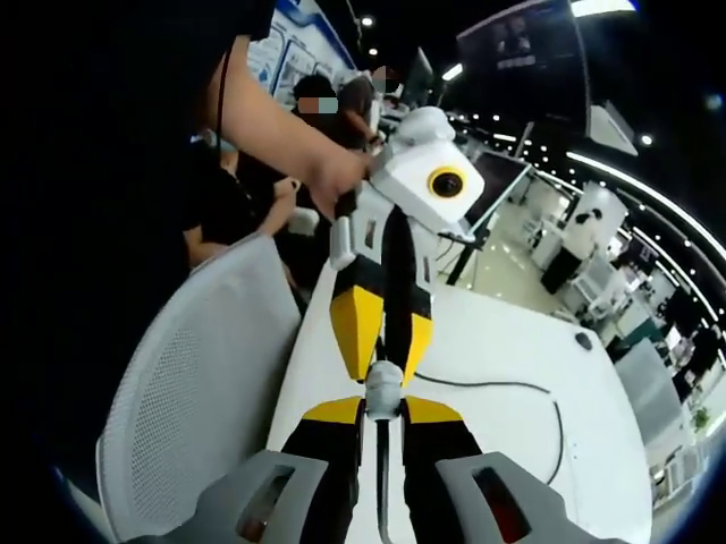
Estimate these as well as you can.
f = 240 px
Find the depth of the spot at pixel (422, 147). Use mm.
135 mm from the camera.
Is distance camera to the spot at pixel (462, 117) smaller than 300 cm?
No.
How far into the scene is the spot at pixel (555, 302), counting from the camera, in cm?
The camera is 268.8 cm from the spot at pixel (555, 302).
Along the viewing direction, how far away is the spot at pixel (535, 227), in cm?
It's about 366.6 cm away.
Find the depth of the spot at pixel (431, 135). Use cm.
About 13.8 cm from the camera.
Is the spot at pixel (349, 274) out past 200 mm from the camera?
No.
